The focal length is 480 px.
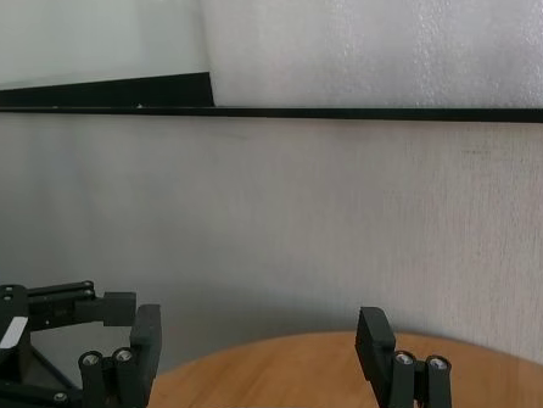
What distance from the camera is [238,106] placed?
602mm

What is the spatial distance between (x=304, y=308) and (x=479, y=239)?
274 millimetres

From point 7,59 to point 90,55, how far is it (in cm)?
41.8

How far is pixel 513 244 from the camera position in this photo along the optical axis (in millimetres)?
460

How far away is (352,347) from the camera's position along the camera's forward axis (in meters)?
0.53

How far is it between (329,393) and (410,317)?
148mm

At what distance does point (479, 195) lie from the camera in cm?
46.4

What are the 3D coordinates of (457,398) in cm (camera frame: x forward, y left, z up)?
(45.1, -16.6, -17.5)

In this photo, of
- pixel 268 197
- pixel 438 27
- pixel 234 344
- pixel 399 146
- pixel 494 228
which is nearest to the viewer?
pixel 438 27

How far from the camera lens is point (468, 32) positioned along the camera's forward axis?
15.77 inches

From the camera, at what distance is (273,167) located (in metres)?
0.63

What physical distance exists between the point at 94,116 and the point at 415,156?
65.3cm

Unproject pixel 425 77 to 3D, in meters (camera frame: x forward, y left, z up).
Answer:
(0.436, -0.136, 0.113)

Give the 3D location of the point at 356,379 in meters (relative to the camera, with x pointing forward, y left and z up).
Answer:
(0.486, -0.082, -0.173)

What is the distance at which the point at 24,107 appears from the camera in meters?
1.12

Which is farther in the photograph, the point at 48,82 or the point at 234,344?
the point at 48,82

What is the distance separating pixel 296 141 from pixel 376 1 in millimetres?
194

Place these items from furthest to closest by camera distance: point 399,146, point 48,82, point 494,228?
point 48,82
point 399,146
point 494,228

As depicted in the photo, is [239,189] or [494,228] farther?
[239,189]

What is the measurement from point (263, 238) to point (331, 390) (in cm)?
26.2

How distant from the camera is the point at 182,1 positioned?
625 millimetres

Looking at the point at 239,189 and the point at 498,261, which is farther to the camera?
the point at 239,189

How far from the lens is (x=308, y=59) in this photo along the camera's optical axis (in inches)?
20.05
